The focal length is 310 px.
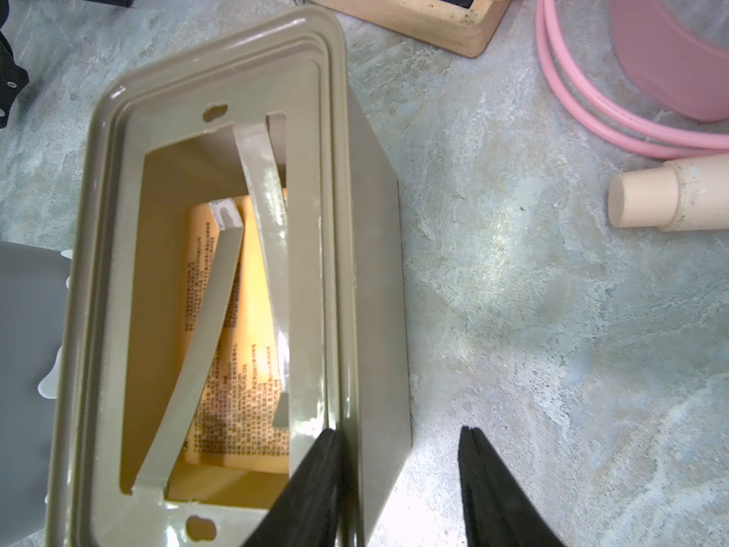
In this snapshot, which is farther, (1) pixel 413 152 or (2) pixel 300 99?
(1) pixel 413 152

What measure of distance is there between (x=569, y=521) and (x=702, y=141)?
0.171m

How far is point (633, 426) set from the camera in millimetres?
132

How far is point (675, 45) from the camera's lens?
0.384ft

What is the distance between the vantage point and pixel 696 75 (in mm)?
117

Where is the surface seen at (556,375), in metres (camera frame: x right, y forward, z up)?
(0.096, 0.145, -0.048)

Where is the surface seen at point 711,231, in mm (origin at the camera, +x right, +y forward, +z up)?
(163, 127, 18)

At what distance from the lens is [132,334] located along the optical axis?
135 millimetres

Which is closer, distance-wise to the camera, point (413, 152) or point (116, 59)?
point (413, 152)

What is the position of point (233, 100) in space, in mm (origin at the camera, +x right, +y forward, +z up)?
(-54, 134, 68)

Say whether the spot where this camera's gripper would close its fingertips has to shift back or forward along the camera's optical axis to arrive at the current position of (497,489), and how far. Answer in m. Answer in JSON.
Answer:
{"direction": "back", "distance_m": 0.029}

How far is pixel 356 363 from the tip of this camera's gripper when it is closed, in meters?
0.026

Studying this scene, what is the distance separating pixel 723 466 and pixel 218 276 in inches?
9.36

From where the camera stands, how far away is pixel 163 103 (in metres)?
0.147

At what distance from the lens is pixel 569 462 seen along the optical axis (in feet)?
0.460

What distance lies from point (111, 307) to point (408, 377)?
139 mm

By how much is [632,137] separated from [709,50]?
0.037 meters

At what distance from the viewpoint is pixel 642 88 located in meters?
0.138

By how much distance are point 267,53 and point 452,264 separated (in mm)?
124

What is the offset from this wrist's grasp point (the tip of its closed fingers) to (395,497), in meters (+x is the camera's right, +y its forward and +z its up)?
(0.007, 0.072, -0.064)

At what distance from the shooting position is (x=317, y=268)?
0.111 m

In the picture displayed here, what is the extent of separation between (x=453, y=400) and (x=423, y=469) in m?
0.038

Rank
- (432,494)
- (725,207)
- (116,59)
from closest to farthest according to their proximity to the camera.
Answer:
(725,207)
(432,494)
(116,59)

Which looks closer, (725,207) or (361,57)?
(725,207)

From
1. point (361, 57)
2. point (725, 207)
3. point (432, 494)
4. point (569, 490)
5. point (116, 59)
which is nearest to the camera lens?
point (725, 207)

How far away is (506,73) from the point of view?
16.5cm

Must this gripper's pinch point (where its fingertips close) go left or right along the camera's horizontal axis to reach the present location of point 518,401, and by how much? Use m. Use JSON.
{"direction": "right", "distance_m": 0.068}
